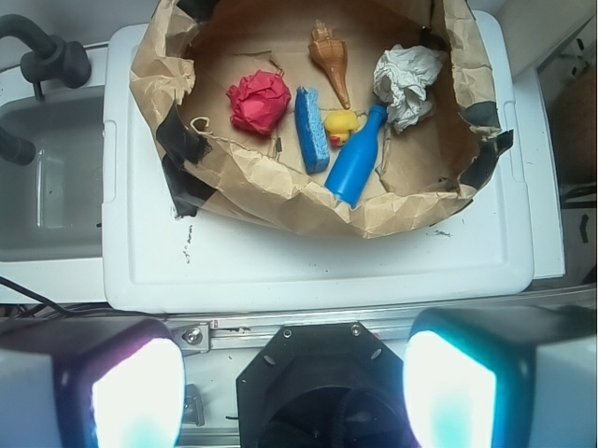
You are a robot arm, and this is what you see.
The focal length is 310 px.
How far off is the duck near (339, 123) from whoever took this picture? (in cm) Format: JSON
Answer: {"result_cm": 27.5}
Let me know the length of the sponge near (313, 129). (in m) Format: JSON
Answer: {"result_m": 0.077}
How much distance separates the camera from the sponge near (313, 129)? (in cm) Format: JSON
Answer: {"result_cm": 26.9}
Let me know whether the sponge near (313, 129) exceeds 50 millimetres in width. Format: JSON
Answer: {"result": false}
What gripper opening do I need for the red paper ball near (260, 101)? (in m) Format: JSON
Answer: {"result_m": 0.054}
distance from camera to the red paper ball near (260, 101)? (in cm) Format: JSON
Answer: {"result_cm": 25.3}
